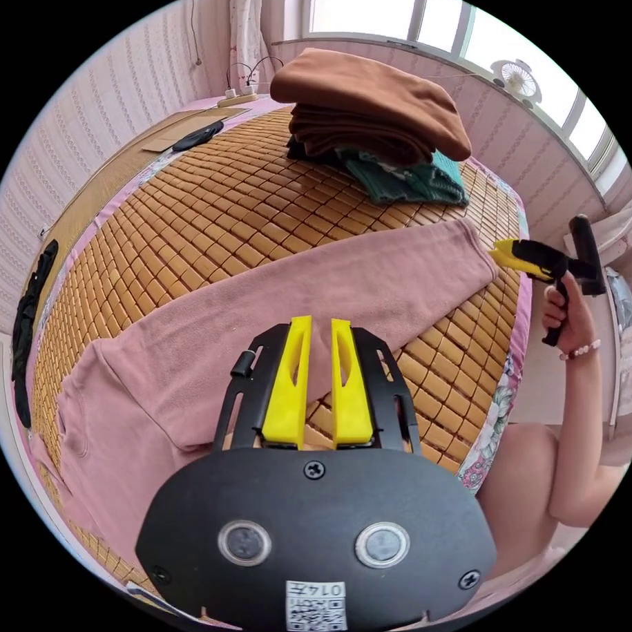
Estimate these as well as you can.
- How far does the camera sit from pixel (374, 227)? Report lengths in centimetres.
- 23.1 cm
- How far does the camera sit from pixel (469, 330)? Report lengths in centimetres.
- 19.2 cm
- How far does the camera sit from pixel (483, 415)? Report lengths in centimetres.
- 16.1 cm
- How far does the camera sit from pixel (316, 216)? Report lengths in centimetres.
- 23.7 cm
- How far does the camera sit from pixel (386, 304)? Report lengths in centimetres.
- 18.9 cm
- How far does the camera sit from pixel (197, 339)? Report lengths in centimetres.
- 17.2 cm
